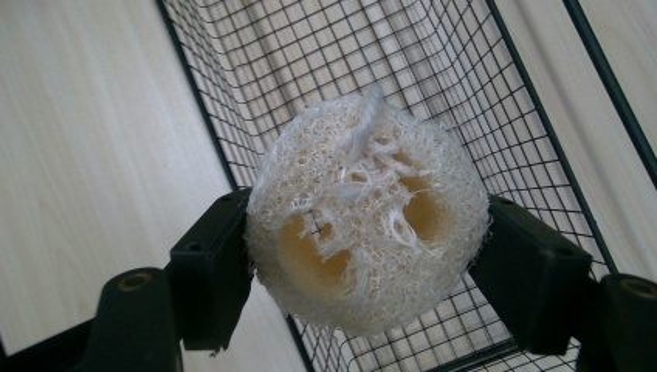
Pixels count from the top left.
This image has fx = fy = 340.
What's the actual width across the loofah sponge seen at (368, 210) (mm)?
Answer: 49 mm.
